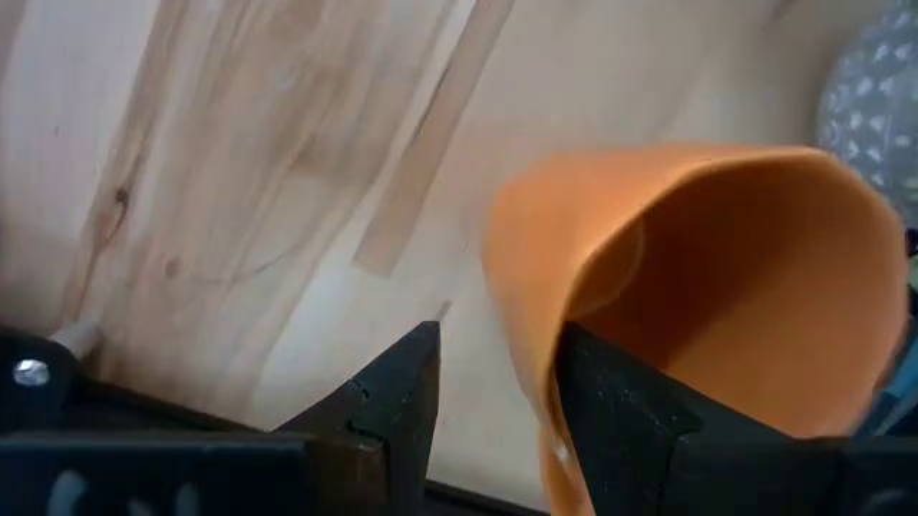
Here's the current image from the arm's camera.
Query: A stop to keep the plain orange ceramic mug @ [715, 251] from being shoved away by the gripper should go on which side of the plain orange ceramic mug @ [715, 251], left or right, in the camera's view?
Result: Right
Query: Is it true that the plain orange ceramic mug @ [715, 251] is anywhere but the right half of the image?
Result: No
